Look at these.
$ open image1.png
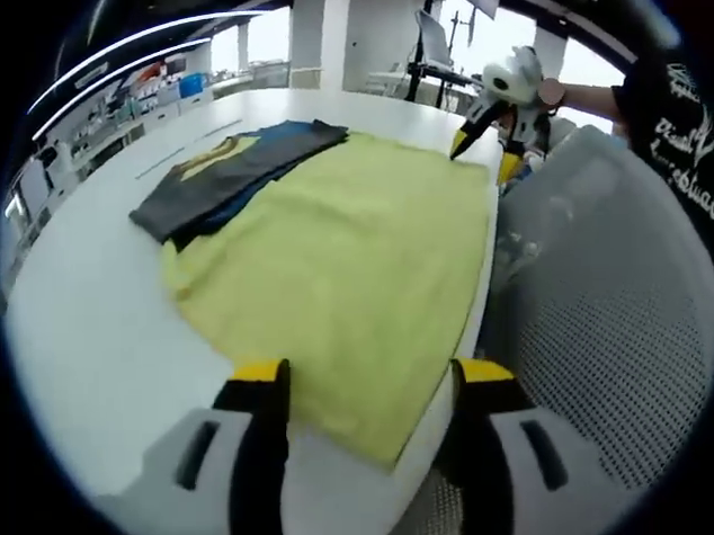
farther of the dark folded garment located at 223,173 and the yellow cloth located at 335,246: The dark folded garment
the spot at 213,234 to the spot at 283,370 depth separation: 0.085 m
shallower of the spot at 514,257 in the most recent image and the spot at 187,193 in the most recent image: The spot at 514,257 in the most recent image
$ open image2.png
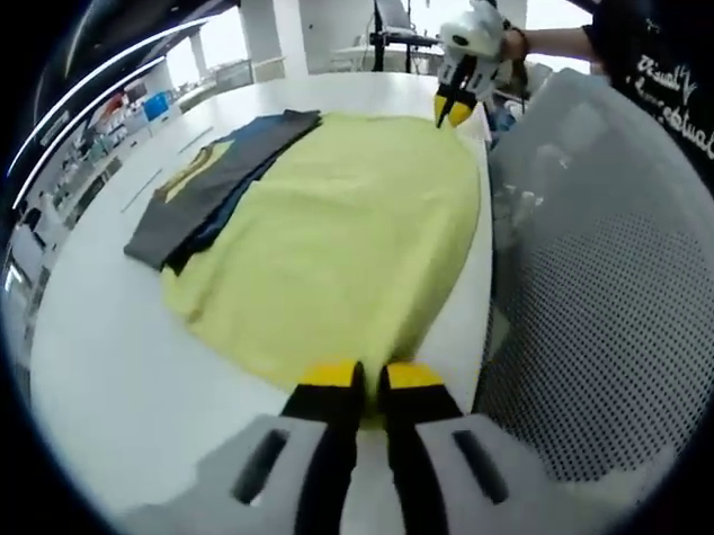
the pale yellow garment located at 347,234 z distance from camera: 0.179 m
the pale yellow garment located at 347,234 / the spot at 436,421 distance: 0.143 m
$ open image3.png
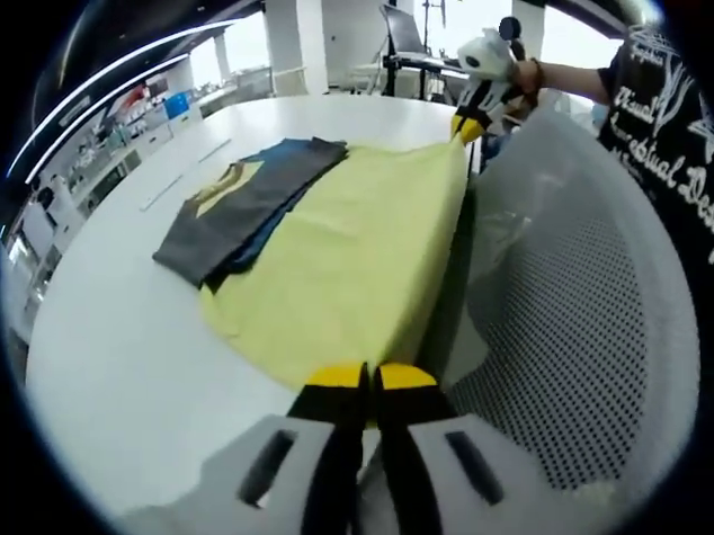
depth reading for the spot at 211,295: 0.210 m
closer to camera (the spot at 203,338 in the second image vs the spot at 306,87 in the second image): The spot at 203,338 in the second image
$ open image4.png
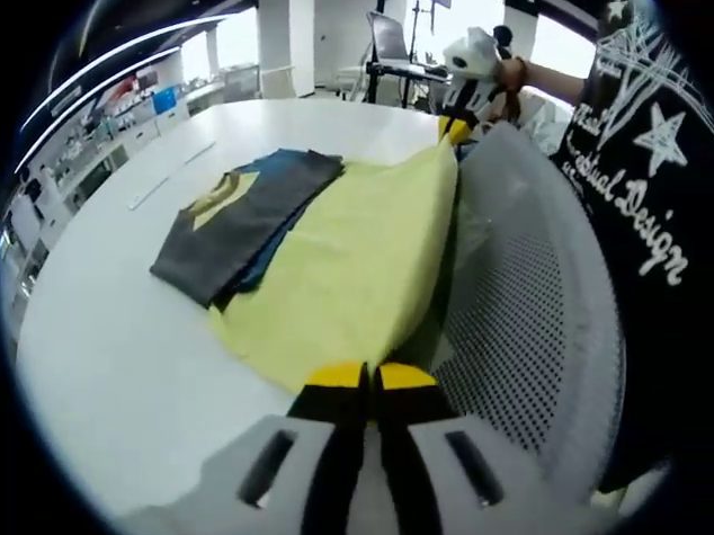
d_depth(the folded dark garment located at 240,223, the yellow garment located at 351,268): 0.067 m
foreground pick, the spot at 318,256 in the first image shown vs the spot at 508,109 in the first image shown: The spot at 318,256 in the first image shown
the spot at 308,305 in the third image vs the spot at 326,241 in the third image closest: The spot at 308,305 in the third image
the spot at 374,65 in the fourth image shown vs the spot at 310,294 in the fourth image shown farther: The spot at 374,65 in the fourth image shown
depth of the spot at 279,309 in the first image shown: 0.148 m
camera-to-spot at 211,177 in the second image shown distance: 0.254 m
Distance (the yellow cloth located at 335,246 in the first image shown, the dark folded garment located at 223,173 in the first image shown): 0.202 m
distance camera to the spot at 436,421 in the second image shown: 0.063 m
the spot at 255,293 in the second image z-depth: 0.158 m
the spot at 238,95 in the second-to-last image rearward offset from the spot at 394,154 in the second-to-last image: 1.669 m
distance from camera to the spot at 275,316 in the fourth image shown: 0.217 m
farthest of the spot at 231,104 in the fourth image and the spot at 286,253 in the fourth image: The spot at 231,104 in the fourth image
